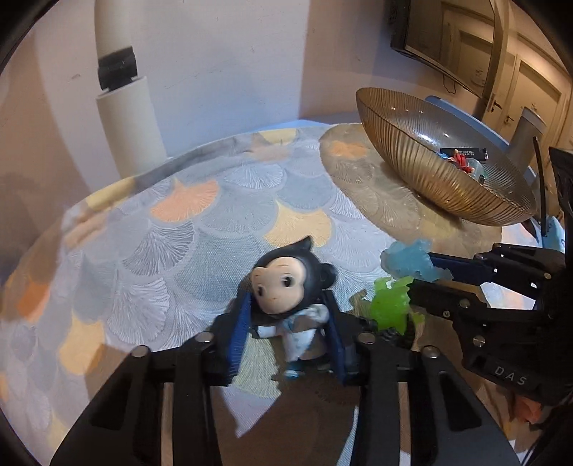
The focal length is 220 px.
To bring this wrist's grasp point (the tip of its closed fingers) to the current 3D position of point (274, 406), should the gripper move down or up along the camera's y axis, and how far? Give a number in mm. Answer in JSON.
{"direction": "down", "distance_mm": 52}

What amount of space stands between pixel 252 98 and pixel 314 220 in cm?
20.5

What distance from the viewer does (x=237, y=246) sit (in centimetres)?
13.9

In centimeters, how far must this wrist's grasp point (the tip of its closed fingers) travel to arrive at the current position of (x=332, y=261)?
4.0

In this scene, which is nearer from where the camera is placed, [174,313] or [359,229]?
[174,313]

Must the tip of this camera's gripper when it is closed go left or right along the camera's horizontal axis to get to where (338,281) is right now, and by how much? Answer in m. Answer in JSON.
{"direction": "right", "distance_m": 0.035}

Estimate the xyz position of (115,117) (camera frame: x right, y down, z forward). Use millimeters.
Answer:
(-122, -88, 106)

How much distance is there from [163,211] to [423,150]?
0.199 metres

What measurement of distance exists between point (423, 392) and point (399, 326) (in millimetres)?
47

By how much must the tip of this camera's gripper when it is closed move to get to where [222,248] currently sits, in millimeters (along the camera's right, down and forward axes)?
(-39, -29, 5)

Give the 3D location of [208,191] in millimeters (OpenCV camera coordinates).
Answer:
(-59, -37, 161)

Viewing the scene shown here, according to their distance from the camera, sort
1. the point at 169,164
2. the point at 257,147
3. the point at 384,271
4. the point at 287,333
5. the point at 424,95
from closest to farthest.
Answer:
the point at 287,333, the point at 384,271, the point at 169,164, the point at 257,147, the point at 424,95

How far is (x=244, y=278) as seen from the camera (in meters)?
0.129

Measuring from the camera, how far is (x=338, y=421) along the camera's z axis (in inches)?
3.30

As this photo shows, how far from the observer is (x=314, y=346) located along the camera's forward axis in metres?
0.094

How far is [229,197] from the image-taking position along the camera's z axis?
161 millimetres

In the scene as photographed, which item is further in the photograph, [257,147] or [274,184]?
[257,147]

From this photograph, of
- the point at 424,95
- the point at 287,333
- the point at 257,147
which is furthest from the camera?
the point at 424,95

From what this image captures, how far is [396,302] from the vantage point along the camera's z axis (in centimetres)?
9.8

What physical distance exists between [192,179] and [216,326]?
128 millimetres

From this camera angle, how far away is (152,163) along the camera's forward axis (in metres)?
0.153

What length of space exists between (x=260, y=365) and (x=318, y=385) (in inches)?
1.30

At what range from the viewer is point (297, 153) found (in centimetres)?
21.9

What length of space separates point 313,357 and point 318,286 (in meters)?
0.036

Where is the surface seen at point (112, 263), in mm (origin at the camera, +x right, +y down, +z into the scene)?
(-118, 17, 118)

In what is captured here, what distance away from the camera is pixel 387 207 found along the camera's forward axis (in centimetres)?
18.5
